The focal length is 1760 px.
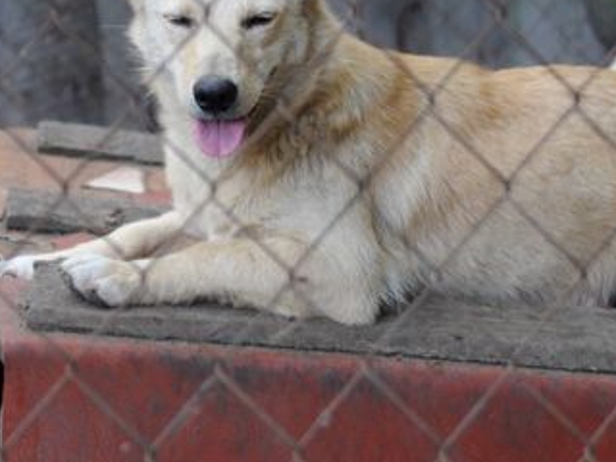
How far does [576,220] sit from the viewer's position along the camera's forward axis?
362cm

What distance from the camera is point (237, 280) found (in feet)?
10.4

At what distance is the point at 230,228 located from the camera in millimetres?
3406

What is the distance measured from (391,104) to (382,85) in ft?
0.15

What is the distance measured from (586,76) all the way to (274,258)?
0.93 meters

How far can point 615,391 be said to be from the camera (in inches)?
117

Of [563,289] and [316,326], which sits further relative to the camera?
[563,289]

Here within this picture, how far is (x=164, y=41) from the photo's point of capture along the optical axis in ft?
11.3

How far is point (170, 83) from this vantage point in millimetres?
3421

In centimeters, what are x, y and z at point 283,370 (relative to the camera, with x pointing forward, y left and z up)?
(298, 4, -23)

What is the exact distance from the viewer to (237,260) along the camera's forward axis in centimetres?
320

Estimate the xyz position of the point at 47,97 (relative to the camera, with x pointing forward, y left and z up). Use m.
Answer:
(6.72, 1.00, 0.51)

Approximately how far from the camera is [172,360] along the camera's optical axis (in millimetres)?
2968

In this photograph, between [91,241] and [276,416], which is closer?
[276,416]

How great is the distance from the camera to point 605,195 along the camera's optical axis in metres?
3.65

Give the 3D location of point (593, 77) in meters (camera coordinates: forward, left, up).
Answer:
(3.62, -0.59, 0.31)

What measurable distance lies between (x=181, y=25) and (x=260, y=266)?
51cm

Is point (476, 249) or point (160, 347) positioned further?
point (476, 249)

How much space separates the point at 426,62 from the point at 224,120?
0.59m

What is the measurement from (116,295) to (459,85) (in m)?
0.95

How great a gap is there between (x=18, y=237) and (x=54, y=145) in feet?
2.65
